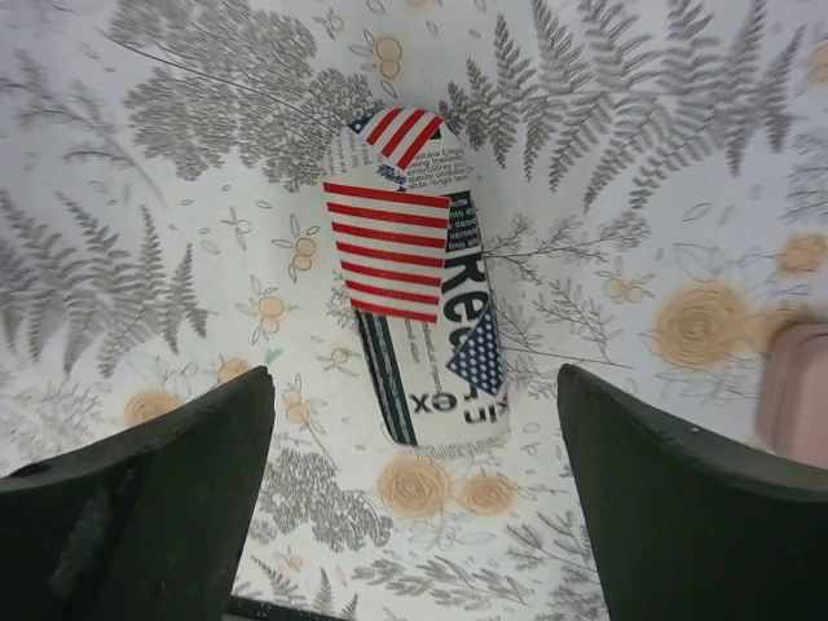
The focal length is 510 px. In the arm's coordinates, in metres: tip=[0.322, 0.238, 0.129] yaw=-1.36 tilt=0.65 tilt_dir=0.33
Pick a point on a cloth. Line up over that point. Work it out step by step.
Cloth: at (644, 136)
Spot straight below the gripper: (429, 328)
Error right in the picture ≈ 0.093 m
Error up in the picture ≈ 0.079 m
Picture right, in the arm's axes = (cos(yaw), sin(yaw)) = (cos(-1.36), sin(-1.36)) = (0.209, -0.978)
Picture up, in the arm's axes = (-sin(yaw), cos(yaw)) = (0.978, 0.209)
Move = error right · picture right + error up · picture up = 0.093 · (0.209, -0.978) + 0.079 · (0.978, 0.209) = (0.097, -0.074) m
Goal = tip + move = (0.322, 0.238) + (0.097, -0.074) = (0.419, 0.164) m
Distance to move = √(0.097² + (-0.074)²) = 0.122 m
Lined up to begin with (within 0.02 m)? 0.122 ≥ 0.02, so no
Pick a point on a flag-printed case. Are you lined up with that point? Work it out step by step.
Flag-printed case: at (397, 197)
Spot straight below the gripper: (429, 328)
Error right in the picture ≈ -0.012 m
Error up in the picture ≈ 0.054 m
Picture right, in the arm's axes = (cos(yaw), sin(yaw)) = (cos(-1.36), sin(-1.36)) = (0.209, -0.978)
Picture up, in the arm's axes = (-sin(yaw), cos(yaw)) = (0.978, 0.209)
Move = error right · picture right + error up · picture up = -0.012 · (0.209, -0.978) + 0.054 · (0.978, 0.209) = (0.050, 0.023) m
Goal = tip + move = (0.322, 0.238) + (0.050, 0.023) = (0.372, 0.261) m
Distance to move = √(0.050² + 0.023²) = 0.055 m
Lined up (within 0.02 m)? 0.055 ≥ 0.02, so no
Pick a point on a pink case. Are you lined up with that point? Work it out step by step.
Pink case: at (792, 421)
Spot straight below the gripper: (429, 328)
Error right in the picture ≈ 0.166 m
Error up in the picture ≈ -0.048 m
Picture right, in the arm's axes = (cos(yaw), sin(yaw)) = (cos(-1.36), sin(-1.36)) = (0.209, -0.978)
Picture up, in the arm's axes = (-sin(yaw), cos(yaw)) = (0.978, 0.209)
Move = error right · picture right + error up · picture up = 0.166 · (0.209, -0.978) + (-0.048) · (0.978, 0.209) = (-0.012, -0.172) m
Goal = tip + move = (0.322, 0.238) + (-0.012, -0.172) = (0.310, 0.066) m
Distance to move = √((-0.012)² + (-0.172)²) = 0.172 m
Lined up (within 0.02 m)? 0.172 ≥ 0.02, so no
